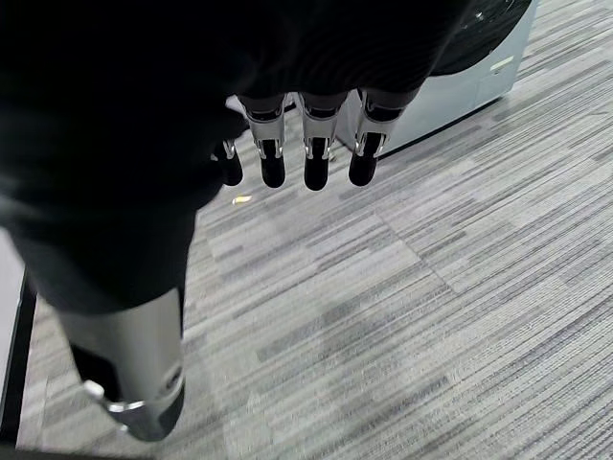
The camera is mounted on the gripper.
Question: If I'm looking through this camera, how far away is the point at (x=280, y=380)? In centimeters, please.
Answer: It's about 61.3 centimeters away.

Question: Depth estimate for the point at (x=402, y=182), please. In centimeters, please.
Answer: 87.1 centimeters from the camera.

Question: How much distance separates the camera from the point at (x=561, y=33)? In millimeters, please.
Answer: Looks like 1173 millimeters.

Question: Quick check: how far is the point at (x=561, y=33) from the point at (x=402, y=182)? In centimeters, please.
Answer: About 105.4 centimeters, straight-line.

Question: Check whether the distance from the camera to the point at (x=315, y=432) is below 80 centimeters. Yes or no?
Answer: yes

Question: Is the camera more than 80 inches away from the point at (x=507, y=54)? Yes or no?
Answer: no

